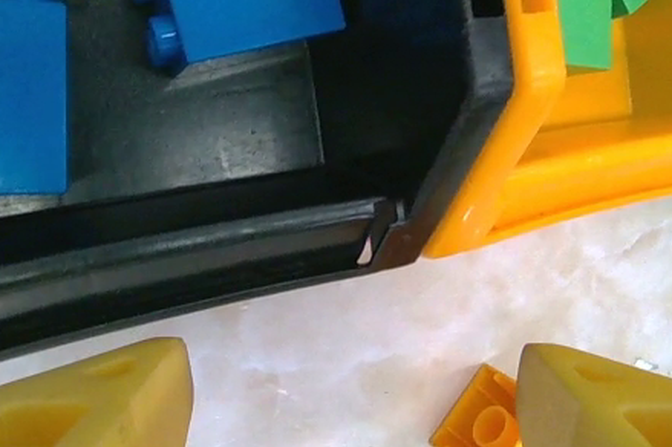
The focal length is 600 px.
1. To push the small orange brick @ (482,430) off the nearer of the photo's left and right edges, which side of it do I poke, right or left?
left
2. The small orange brick @ (482,430) should sit in the middle of the final image. Adding canvas is not allowed, only trimming: which side, left or right?
left
